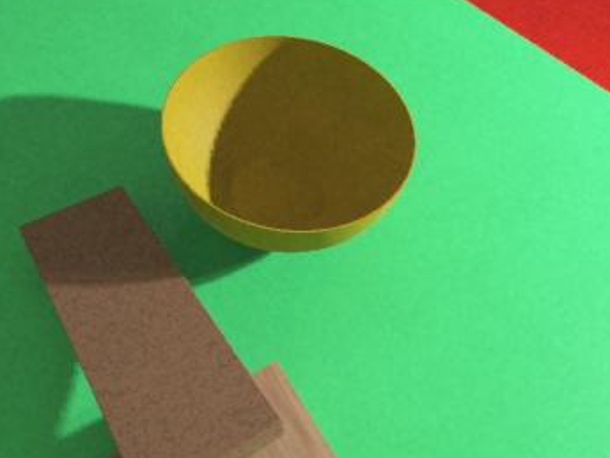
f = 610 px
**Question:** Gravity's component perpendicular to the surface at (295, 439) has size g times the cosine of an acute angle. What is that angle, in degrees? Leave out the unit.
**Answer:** 0

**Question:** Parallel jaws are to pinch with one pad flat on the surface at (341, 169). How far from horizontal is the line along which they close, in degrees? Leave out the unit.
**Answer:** 47

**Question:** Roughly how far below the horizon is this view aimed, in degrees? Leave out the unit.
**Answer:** 58

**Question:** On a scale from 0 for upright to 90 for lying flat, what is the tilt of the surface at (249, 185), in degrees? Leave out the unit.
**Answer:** 90

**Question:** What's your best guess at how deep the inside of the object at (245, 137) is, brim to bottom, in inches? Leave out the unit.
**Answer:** 2.9

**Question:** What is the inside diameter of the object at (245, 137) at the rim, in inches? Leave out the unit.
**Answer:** 5.8

